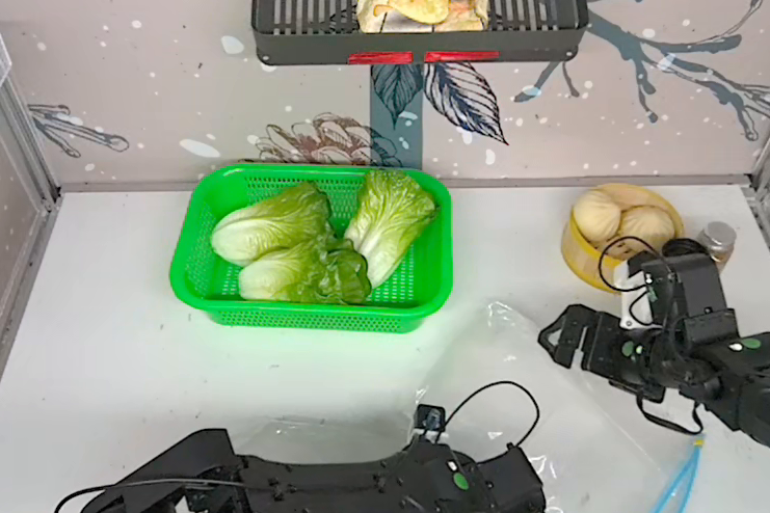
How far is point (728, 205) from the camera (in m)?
1.205
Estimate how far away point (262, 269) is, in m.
1.008
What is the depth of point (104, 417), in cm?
97.8
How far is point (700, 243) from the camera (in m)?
1.009
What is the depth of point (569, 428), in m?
0.949
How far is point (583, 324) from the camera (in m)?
0.798
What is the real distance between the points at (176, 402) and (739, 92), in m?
0.969
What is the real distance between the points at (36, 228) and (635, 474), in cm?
98.7
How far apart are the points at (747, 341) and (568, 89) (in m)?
0.631
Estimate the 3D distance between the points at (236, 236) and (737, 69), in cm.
80.1
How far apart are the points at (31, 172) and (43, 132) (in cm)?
6.9
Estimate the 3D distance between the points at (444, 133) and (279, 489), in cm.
83.2
